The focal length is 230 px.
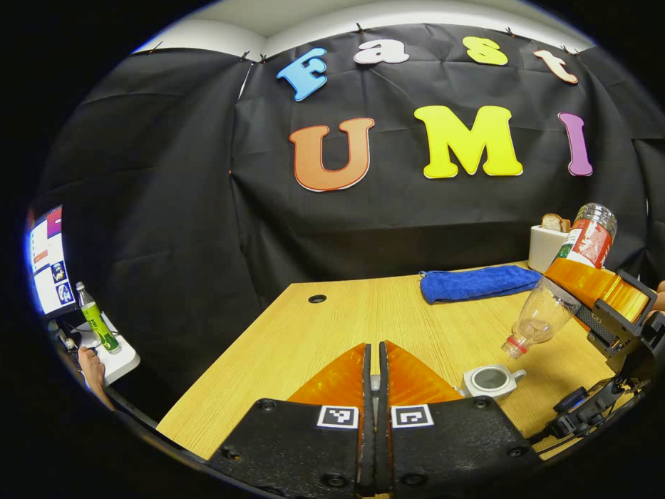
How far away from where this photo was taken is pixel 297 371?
0.330 meters

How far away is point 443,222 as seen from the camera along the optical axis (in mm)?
621

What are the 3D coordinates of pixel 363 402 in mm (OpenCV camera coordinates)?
(8, 65, 67)

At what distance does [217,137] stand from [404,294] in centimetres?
91.6

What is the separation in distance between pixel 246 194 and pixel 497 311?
0.891 metres

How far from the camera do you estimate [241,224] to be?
2.664 feet

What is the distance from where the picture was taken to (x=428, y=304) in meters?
0.492

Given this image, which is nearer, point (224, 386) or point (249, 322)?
point (224, 386)

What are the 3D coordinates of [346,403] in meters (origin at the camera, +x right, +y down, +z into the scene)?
(0.002, 0.065, 0.067)

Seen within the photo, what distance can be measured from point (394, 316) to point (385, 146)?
57.1 centimetres

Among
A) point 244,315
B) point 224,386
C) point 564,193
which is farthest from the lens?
point 244,315

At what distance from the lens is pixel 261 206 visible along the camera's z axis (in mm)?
789

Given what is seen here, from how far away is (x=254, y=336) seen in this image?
45.8cm

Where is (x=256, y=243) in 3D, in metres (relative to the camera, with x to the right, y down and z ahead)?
(-0.291, -0.026, 0.841)

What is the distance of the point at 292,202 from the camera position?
752mm

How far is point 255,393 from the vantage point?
273 mm

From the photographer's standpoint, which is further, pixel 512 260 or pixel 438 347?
pixel 512 260

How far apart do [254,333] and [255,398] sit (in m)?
0.213

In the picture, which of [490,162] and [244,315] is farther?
[244,315]

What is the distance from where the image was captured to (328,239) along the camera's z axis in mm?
747

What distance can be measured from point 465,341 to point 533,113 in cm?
86.4

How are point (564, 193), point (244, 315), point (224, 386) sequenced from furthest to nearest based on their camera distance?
point (244, 315) > point (564, 193) > point (224, 386)

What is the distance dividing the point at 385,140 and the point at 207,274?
2.554 ft
